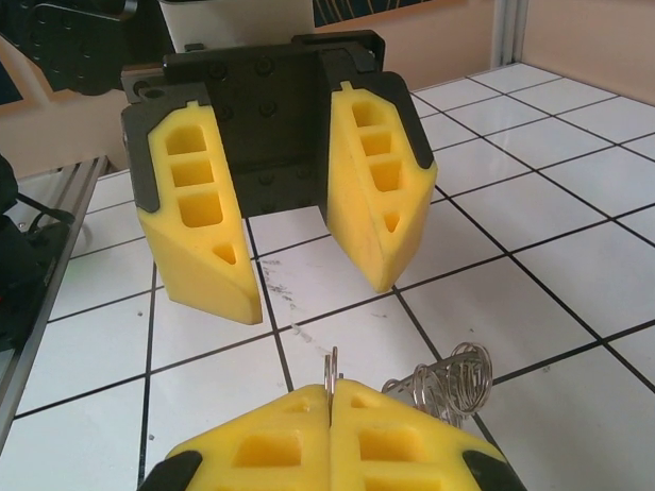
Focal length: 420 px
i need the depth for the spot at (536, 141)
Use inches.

The camera is 19.2 in from the spot at (536, 141).

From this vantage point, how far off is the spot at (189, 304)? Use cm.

11.7 cm, roughly.

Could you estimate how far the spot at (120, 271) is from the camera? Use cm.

Roughly 41.8 cm.

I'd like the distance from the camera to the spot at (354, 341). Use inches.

It's 11.9 in away.

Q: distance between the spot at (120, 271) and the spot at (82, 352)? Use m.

Straight line: 0.102 m.

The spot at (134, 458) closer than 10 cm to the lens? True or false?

False.

